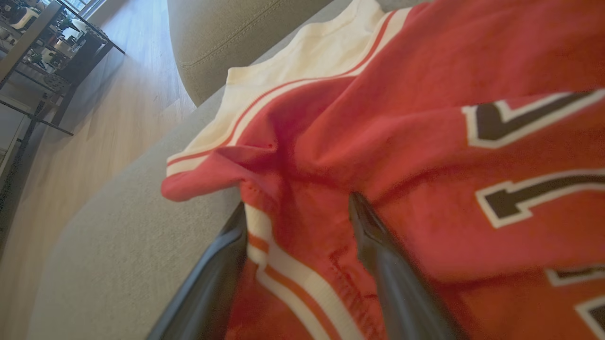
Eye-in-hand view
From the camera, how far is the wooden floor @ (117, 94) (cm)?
137.1 cm
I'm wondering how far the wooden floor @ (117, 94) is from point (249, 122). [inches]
68.7 in
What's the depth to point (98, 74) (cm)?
175.2 cm
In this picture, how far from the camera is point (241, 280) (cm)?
8.1 cm
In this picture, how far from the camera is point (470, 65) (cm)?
8.4 cm
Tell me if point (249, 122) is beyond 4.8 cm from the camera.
yes
